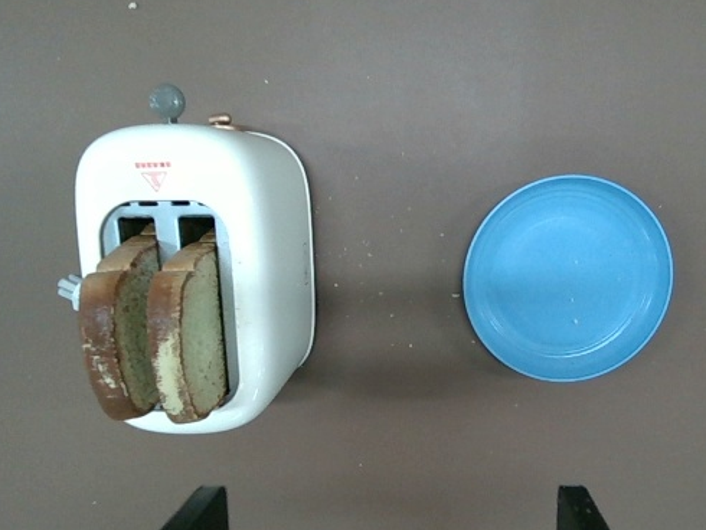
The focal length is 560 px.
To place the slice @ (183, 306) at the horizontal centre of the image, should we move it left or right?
right

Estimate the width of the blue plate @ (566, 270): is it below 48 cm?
yes

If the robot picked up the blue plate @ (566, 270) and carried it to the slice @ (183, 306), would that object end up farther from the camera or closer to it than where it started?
closer

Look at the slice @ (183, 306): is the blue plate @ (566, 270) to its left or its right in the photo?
right

